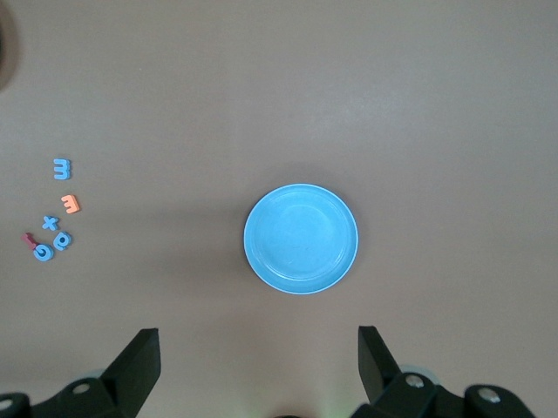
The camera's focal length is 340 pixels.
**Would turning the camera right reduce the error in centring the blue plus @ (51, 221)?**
no

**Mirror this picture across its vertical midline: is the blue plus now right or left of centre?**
right

